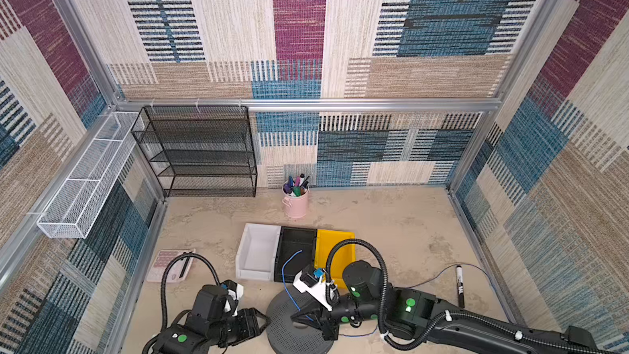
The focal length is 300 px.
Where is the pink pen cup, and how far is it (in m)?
(297, 207), 1.104 m
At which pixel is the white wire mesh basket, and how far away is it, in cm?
(72, 213), 71.2 cm
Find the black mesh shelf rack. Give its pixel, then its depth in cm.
(195, 151), 112.8 cm
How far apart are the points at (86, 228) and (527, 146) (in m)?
1.18
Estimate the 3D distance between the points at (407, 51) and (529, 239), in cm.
64.8
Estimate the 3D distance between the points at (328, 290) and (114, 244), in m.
0.72
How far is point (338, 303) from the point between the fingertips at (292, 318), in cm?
12.2
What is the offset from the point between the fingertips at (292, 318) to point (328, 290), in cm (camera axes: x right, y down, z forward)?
7.1, -7.8, -7.5
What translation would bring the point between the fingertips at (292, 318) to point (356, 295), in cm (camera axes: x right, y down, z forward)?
11.9, -7.7, -11.2
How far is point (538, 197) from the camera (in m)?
0.84
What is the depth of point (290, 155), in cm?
116.0
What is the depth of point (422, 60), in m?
0.90
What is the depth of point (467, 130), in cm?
109.5
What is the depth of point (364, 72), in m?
0.92
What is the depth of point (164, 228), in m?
1.12
